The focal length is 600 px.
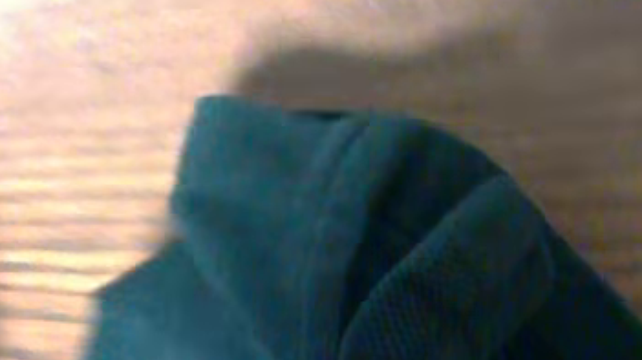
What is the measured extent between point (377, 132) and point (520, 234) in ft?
0.131

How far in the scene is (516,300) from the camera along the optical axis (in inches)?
3.94

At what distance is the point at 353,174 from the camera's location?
5.02 inches

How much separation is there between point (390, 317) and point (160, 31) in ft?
0.355

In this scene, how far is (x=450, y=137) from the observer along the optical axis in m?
0.126

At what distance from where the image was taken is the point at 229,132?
0.146 meters

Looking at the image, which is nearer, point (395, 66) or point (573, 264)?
point (573, 264)

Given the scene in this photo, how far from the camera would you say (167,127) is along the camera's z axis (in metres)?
0.162

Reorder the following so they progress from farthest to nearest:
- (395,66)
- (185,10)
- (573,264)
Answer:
(185,10), (395,66), (573,264)

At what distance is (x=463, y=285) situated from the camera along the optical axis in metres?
0.095

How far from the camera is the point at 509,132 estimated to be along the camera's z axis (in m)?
0.128

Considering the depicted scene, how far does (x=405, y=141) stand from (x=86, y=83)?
97 millimetres

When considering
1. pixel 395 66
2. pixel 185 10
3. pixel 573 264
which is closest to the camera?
pixel 573 264

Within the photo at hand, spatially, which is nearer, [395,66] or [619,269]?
[619,269]

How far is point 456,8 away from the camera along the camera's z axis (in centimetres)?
13.4

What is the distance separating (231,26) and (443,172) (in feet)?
0.226

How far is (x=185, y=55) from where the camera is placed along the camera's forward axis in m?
0.161

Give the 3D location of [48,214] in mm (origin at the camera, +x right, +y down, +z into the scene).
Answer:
(-78, 10, 177)

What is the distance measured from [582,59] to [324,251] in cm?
6.8

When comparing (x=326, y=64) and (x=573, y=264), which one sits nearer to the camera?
(x=573, y=264)

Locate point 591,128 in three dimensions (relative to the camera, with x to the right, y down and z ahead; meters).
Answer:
(0.057, -0.011, 0.122)

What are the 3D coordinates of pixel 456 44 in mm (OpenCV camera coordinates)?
(31, -30, 133)

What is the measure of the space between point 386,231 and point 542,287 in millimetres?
33
